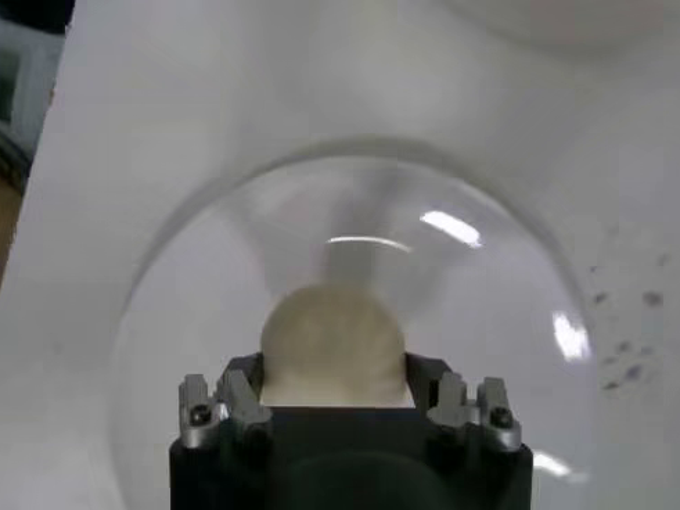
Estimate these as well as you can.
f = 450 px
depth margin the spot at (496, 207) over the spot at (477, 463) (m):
0.164
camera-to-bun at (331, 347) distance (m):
0.221
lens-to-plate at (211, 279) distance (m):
0.295
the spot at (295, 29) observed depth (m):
0.310
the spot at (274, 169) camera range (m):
0.310
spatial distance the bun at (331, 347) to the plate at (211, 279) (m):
0.113
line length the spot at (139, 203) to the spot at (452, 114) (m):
0.225
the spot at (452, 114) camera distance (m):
0.323
